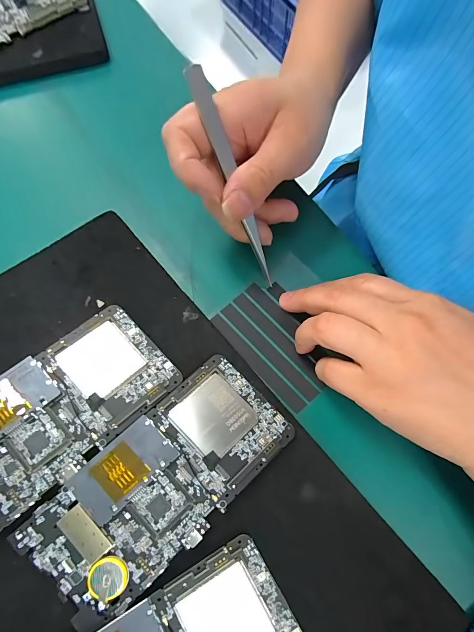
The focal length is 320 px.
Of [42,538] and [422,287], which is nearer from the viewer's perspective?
[42,538]

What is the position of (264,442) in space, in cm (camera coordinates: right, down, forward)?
(1.7, 8.1, 18.5)

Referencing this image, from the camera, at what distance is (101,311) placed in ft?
0.72

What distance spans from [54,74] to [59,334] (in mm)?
243

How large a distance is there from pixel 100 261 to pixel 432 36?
22.9 centimetres

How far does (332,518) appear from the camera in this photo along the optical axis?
0.17 meters

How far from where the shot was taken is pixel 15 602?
0.14m

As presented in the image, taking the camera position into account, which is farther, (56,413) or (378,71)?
(378,71)

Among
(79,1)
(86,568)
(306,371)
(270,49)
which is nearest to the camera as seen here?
(86,568)

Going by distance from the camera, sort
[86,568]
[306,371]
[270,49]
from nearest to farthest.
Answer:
[86,568] < [306,371] < [270,49]

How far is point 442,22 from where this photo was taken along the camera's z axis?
20.0 cm

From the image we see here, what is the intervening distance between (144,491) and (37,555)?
0.06 meters

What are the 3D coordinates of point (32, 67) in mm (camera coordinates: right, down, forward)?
(-170, -194, 318)

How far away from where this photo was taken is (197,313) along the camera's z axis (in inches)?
8.96

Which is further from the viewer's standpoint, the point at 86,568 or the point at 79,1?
the point at 79,1

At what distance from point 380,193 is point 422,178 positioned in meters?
0.02

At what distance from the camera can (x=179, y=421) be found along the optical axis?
18.6cm

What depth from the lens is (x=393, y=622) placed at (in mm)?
144

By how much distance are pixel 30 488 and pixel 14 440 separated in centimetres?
2.9

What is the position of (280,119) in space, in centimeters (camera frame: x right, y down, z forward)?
(2.5, -10.3, 21.0)

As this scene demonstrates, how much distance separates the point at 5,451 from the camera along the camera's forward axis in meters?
0.17

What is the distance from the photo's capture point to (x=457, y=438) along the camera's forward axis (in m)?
0.14
